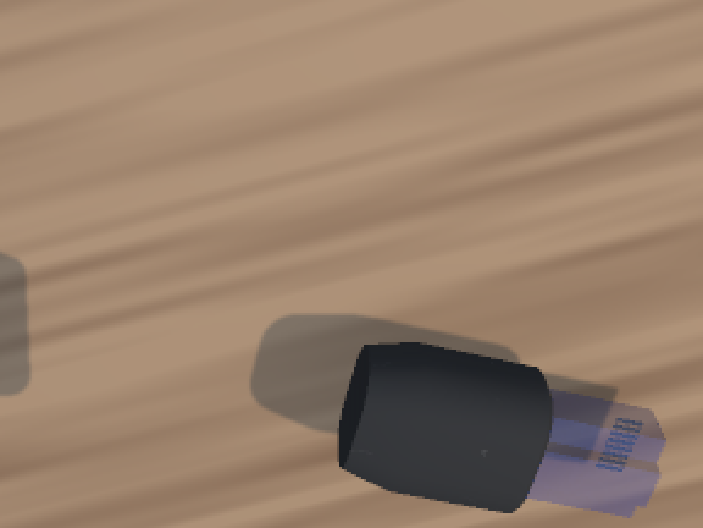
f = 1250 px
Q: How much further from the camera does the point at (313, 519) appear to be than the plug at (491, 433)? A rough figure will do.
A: Just about 2 cm.
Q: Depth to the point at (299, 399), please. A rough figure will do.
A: Close to 15 cm.
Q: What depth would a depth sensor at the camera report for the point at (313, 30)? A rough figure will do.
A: The camera is 13 cm from the point at (313, 30).
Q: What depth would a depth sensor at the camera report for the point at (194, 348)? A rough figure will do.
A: I'd say 15 cm.
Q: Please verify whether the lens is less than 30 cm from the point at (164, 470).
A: yes
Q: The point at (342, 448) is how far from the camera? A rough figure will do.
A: Maybe 14 cm.
